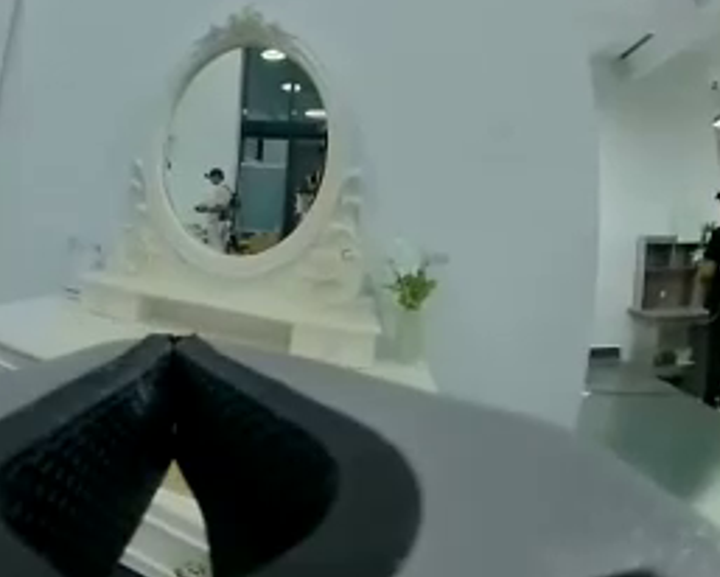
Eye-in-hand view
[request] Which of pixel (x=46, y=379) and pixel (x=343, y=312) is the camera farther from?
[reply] pixel (x=343, y=312)
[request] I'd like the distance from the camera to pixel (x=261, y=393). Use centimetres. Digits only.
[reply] 9.0
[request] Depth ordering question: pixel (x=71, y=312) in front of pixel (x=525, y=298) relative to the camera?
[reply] Yes
